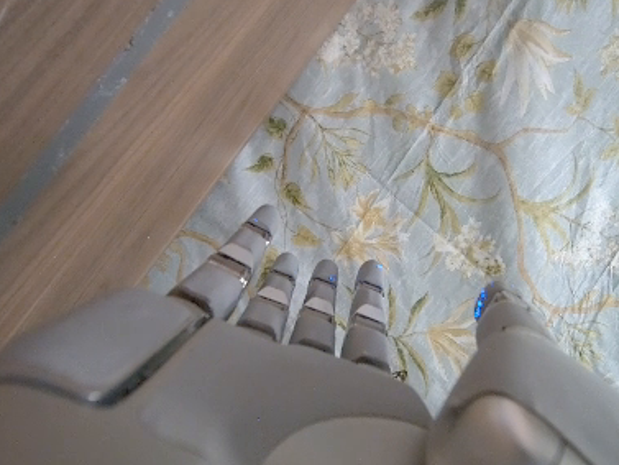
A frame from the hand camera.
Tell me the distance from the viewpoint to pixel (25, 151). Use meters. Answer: 0.204 m
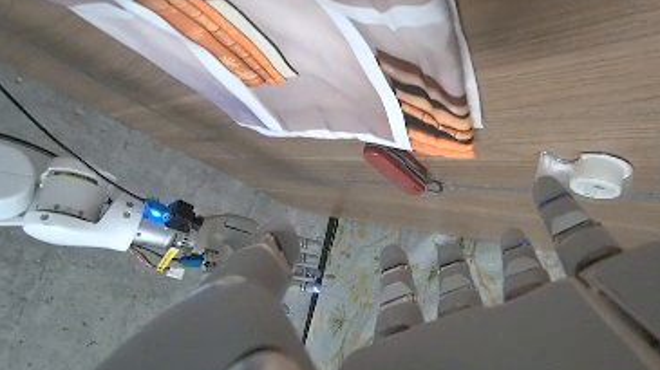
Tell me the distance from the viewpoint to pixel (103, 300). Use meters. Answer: 0.926 m
